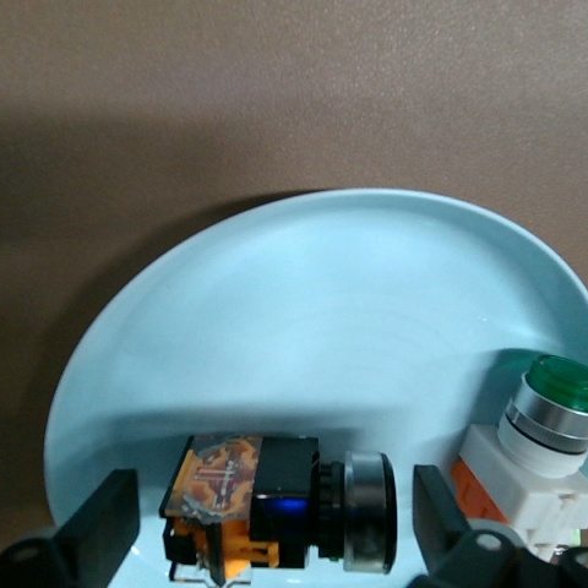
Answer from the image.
Q1. The plate @ (x=357, y=319) is on the left or the right of the end effector?
A1. To line up with the plate @ (x=357, y=319), the gripper must shift right.

Q2. How far is the component @ (x=250, y=501) from the end of the gripper fingers in centimetres?
A2. The straight-line distance between the gripper tips and the component @ (x=250, y=501) is 3.4 cm.

Q3. How far vertically does the plate @ (x=357, y=319) sit from the gripper's forward line, in the gripper's own frame in centimetres?
A3. In the tool frame, the up-or-down offset from the tool line to the plate @ (x=357, y=319) is 5.7 cm up.

